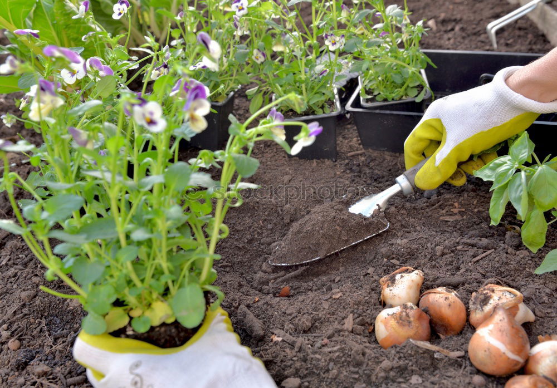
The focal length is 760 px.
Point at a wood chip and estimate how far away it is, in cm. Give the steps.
Position in the image: (437, 348)
Edges: (408, 340), (463, 355)
Size in the image = √((463 − 408)² + (355 − 340)²) = 57 px
True size ≈ 4.4 cm
Distance = focal length × true size ÷ size in the image = 760 × 4.4 ÷ 57 = 58.7 cm
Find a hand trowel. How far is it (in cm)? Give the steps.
Position in the image: (366, 211)
Edges: (272, 264), (428, 158)
Size in the image = √((428 − 272)² + (264 − 158)²) = 189 px
True size ≈ 19.2 cm
Distance = focal length × true size ÷ size in the image = 760 × 19.2 ÷ 189 = 77.2 cm
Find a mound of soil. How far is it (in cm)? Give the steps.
Position in the image: (324, 232)
Edges: (270, 257), (381, 218)
Size in the image = √((381 − 270)² + (257 − 218)²) = 118 px
True size ≈ 11.4 cm
Distance = focal length × true size ÷ size in the image = 760 × 11.4 ÷ 118 = 73.4 cm
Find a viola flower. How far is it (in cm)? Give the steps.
Position in the image: (197, 107)
Edges: (196, 133), (198, 81)
Size in the image = √((198 − 196)² + (133 − 81)²) = 52 px
True size ≈ 3.5 cm
Distance = focal length × true size ÷ size in the image = 760 × 3.5 ÷ 52 = 51.2 cm
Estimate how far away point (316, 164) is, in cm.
87.4
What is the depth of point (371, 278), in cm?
68.6
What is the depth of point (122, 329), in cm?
56.6
